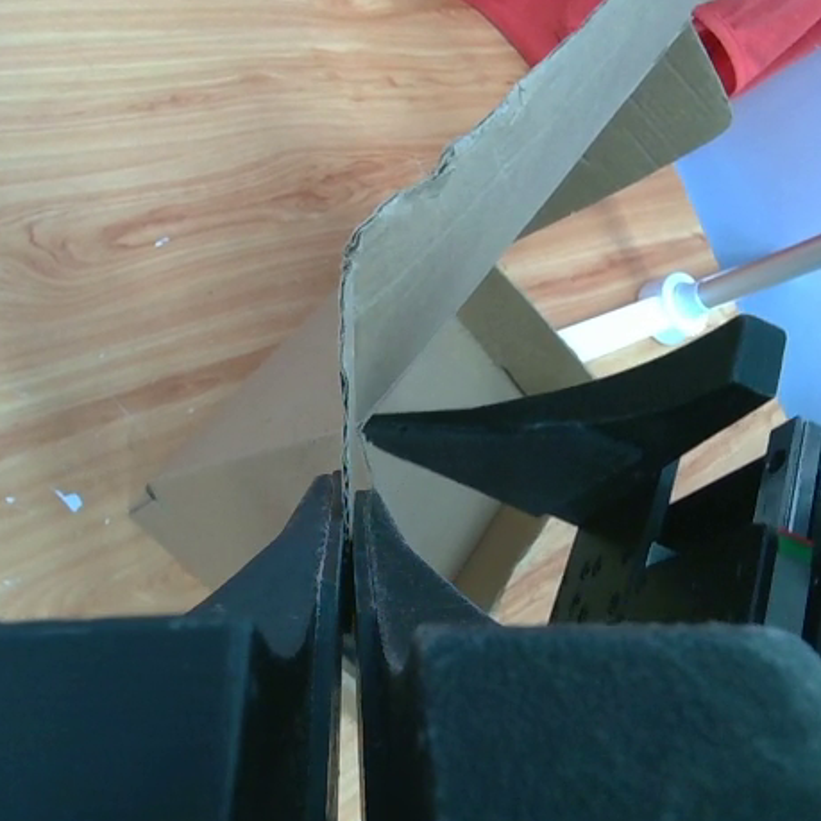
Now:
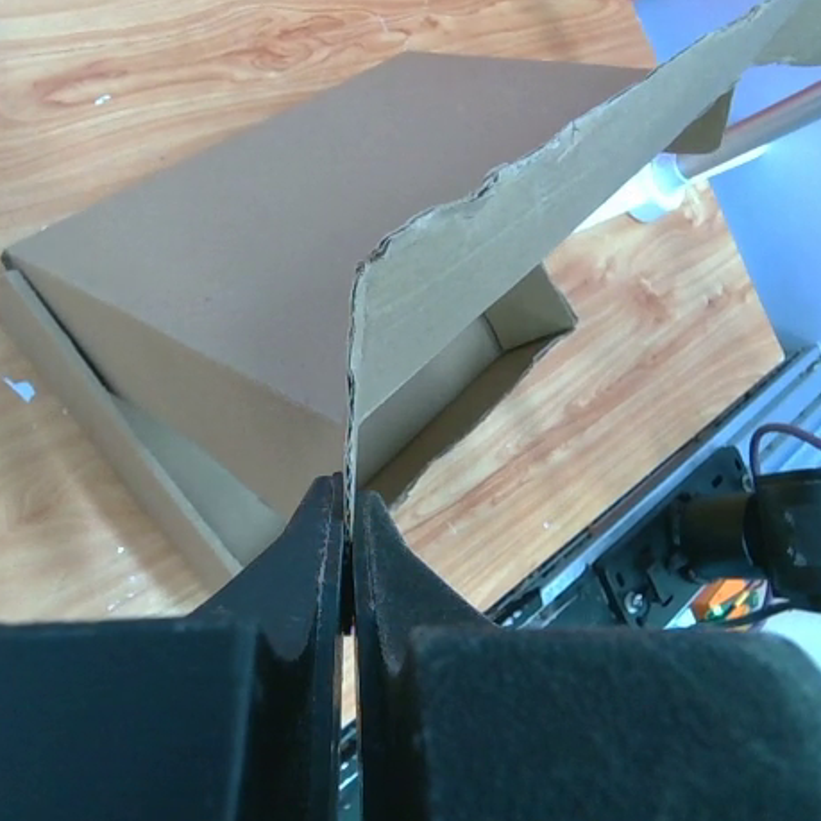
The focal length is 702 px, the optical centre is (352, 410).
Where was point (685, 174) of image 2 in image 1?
[708, 303]
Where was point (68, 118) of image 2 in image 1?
[131, 259]
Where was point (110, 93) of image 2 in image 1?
[168, 236]
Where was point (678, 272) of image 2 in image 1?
hidden
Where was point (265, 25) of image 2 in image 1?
[311, 171]
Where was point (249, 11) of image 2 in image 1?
[297, 159]
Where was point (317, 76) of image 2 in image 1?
[356, 214]
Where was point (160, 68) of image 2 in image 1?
[214, 213]
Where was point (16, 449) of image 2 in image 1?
[62, 555]
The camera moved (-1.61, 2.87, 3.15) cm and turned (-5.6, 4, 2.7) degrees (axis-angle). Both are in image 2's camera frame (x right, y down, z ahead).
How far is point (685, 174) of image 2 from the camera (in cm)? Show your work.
Same point in image 1: (708, 303)
Lens distortion: small
With the camera's turn undone = (708, 303) rotated by (5.6, -4, -2.7) degrees = (648, 221)
Disparity in y = 221 - 174 = 47 px
Pixels from centre = 221 - 410 = -189 px
Depth = (focal length * move down - pixels from centre * move ahead) / disparity = (702 * 2.87 - (-189) * 3.15) / 47 = (2014.74 - (-595.35)) / 47 = 2610.09 / 47 = 55.5 cm
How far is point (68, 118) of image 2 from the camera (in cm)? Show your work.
Same point in image 1: (131, 259)
Lens distortion: small
With the camera's turn undone = (131, 259) rotated by (5.6, -4, -2.7) degrees = (60, 193)
Disparity in y = 193 - 118 = 75 px
Pixels from centre = 193 - 410 = -217 px
Depth = (focal length * move down - pixels from centre * move ahead) / disparity = (702 * 2.87 - (-217) * 3.15) / 75 = (2014.74 - (-683.55)) / 75 = 2698.29 / 75 = 36.0 cm
